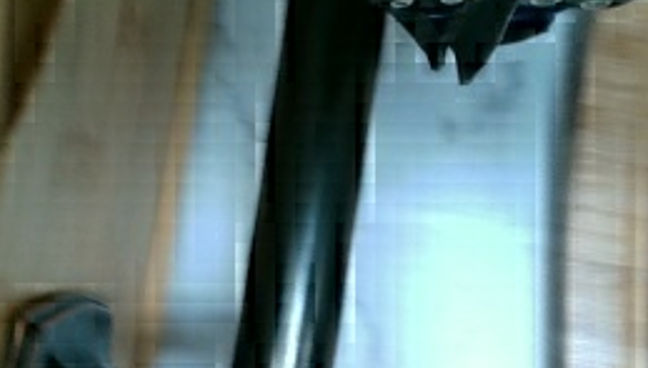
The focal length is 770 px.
depth from camera for the point at [561, 279]
Answer:
Around 234 mm
The point at [531, 178] to the point at [554, 291], how far?
Answer:
Around 34 mm
How far is the point at [491, 168] from where the picture was taken?
Answer:
Around 239 mm
Say the depth of the point at [531, 178].
Answer:
Around 237 mm
